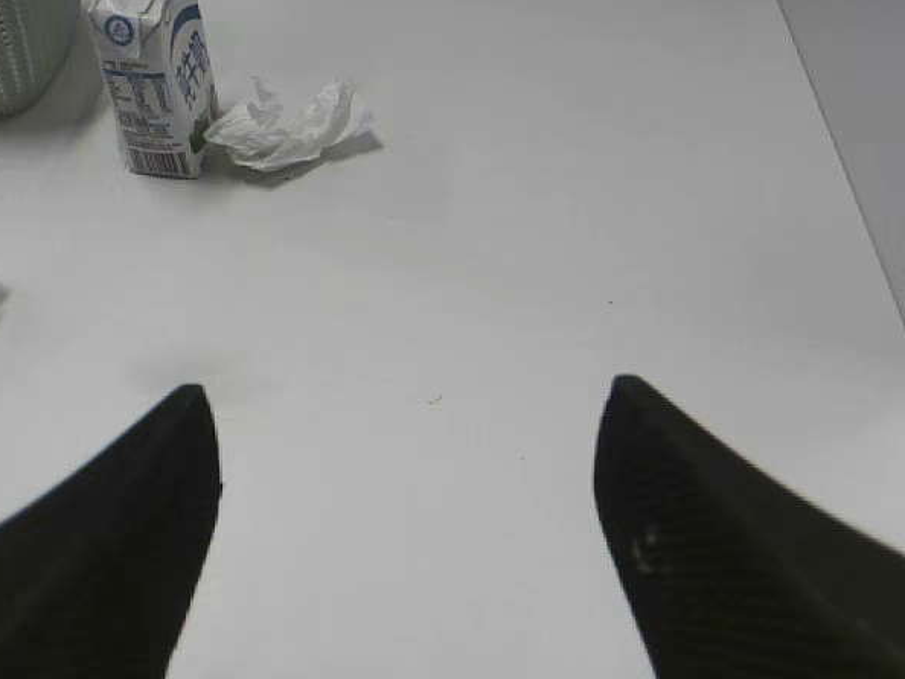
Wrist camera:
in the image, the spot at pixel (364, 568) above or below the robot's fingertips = below
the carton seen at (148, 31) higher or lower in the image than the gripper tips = higher
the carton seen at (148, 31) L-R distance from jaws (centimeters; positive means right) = -12.1
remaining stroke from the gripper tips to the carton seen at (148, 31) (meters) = 0.281
